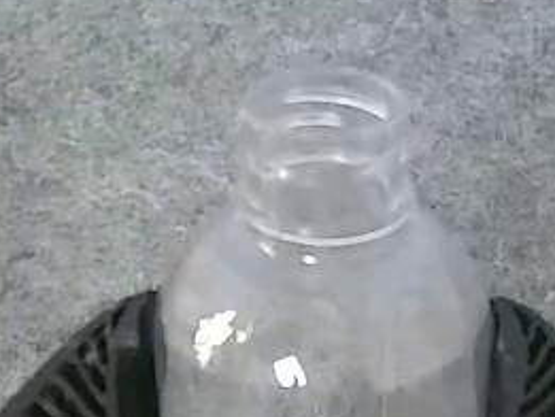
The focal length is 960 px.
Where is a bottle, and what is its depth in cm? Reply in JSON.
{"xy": [324, 313], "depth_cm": 13.1}
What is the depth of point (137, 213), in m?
0.264
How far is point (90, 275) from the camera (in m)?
0.256
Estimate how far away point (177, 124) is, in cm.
27.7
